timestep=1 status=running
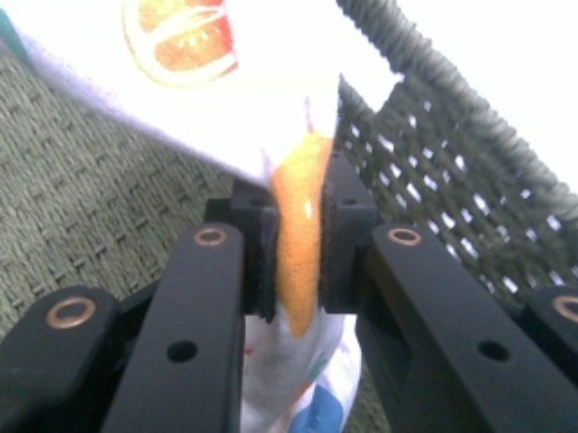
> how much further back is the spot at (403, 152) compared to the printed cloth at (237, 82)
2.2 in
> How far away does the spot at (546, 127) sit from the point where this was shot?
9.8 in
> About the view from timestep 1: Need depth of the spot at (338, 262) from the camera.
3.6 in
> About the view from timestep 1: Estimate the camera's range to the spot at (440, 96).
4.6 in
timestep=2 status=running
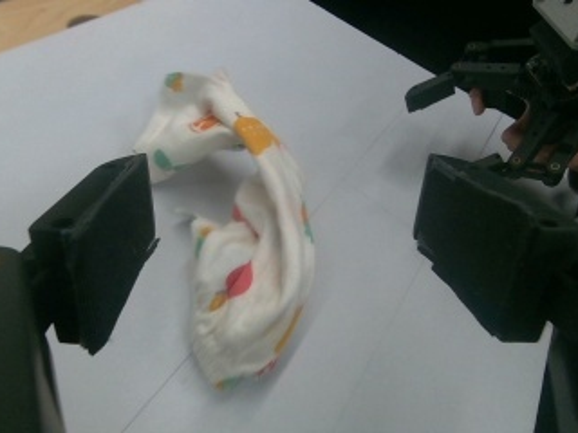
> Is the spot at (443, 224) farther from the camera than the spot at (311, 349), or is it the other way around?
the spot at (311, 349)
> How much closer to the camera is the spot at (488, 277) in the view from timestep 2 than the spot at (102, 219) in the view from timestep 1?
4.5 in
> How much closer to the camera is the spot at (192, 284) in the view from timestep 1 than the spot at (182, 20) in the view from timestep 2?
14.0 in
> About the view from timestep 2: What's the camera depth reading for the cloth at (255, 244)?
9.2 in
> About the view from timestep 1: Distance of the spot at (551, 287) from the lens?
2.8 in
